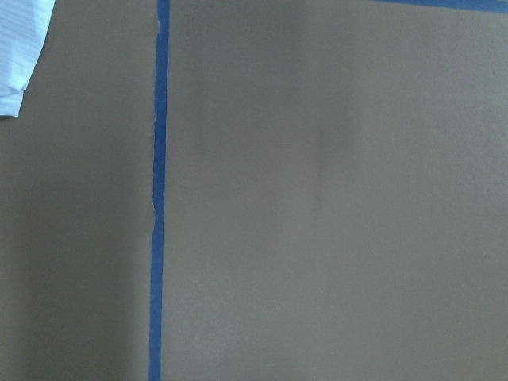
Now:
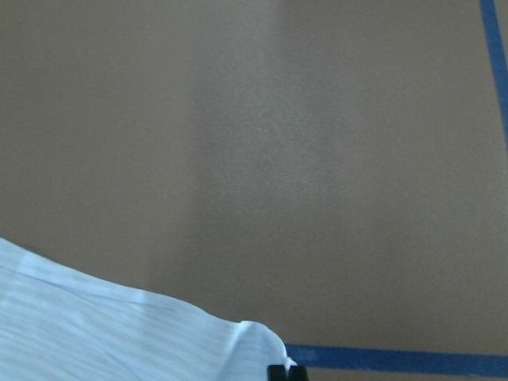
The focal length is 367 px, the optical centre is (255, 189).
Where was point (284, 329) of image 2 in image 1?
out of view
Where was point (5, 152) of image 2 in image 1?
out of view
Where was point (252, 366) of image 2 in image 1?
out of view
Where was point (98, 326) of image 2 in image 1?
out of view
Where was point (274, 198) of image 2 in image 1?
out of view
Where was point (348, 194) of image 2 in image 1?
out of view
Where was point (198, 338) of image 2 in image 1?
out of view
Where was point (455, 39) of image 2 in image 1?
out of view
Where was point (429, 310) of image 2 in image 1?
out of view
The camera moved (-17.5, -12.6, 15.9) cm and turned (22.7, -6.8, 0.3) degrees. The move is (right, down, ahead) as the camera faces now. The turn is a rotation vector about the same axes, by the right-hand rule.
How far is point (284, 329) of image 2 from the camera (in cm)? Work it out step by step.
In image 1: out of view, so can't triangulate
Depth ≈ 18.5 cm
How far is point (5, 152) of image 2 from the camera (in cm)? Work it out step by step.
In image 1: out of view, so can't triangulate
Depth ≈ 21.8 cm
